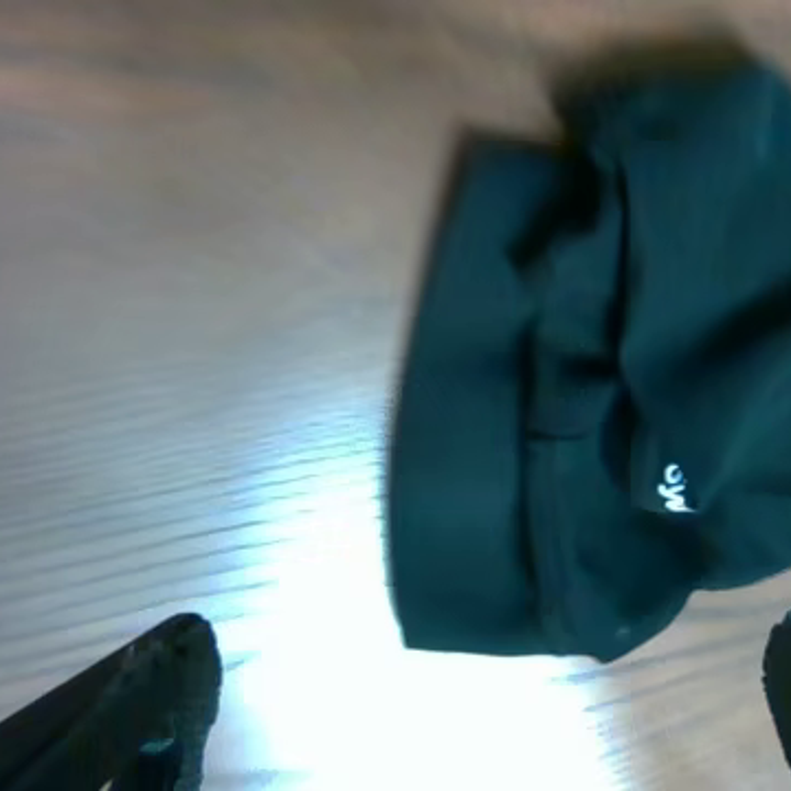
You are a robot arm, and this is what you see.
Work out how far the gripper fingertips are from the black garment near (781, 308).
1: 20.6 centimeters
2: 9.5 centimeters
1: 20.6 centimeters
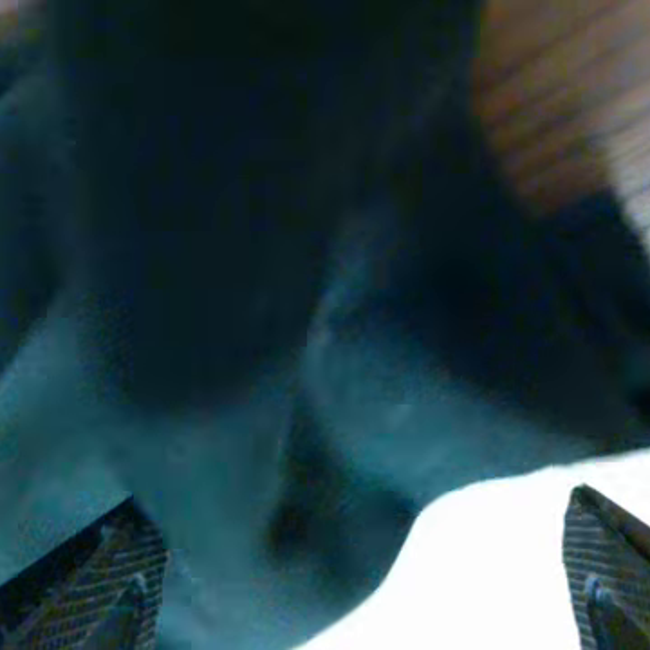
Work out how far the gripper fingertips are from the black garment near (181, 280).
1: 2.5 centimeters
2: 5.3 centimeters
2: 5.3 centimeters
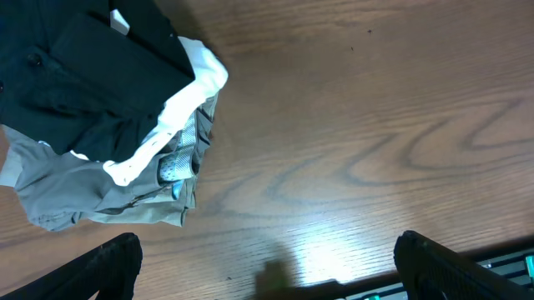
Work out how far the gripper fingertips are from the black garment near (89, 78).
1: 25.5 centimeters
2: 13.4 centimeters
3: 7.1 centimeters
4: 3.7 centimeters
1: 25.5 centimeters
